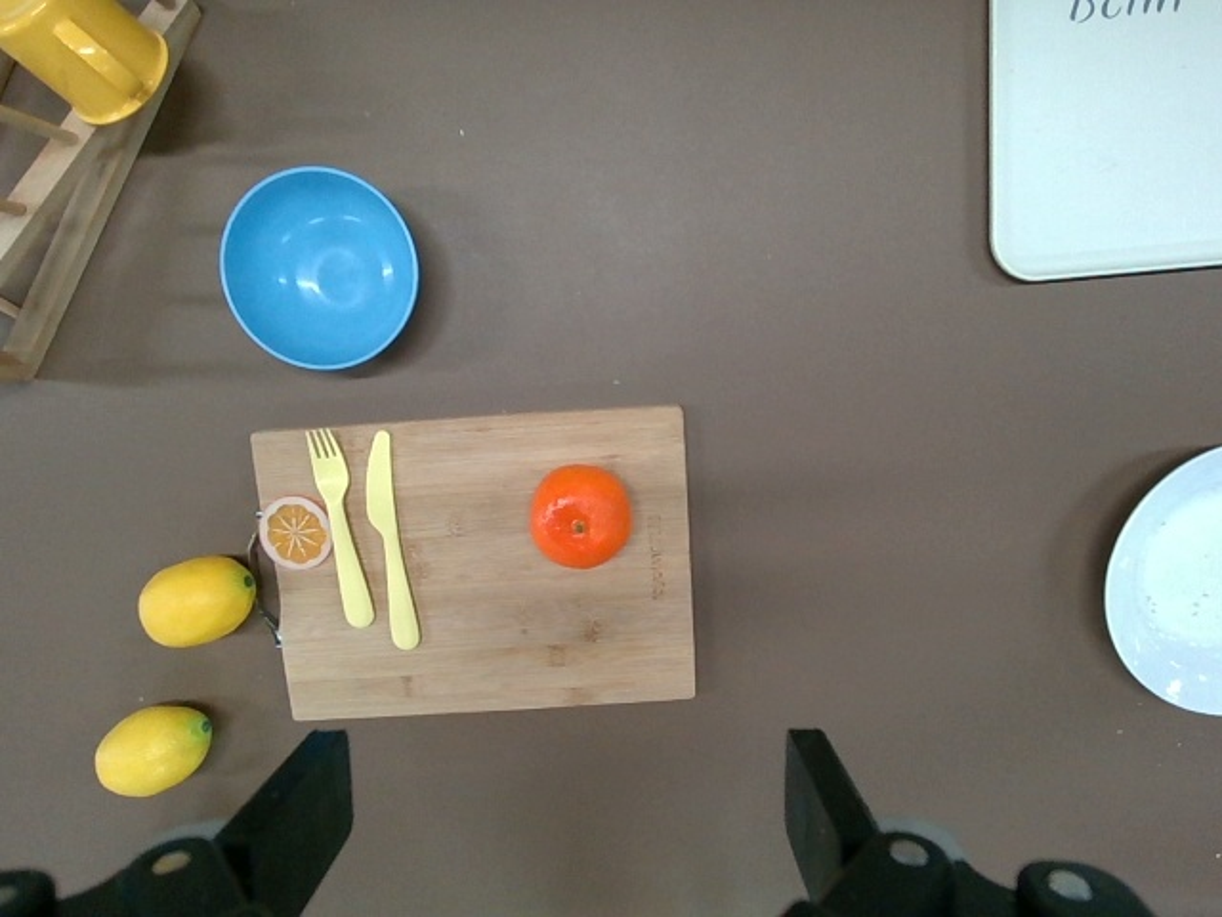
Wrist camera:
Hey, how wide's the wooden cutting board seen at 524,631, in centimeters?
32.3
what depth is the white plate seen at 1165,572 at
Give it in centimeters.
59.1
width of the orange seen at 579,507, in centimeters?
7.0
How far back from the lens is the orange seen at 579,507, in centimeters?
51.3
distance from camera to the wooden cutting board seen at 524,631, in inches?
23.2
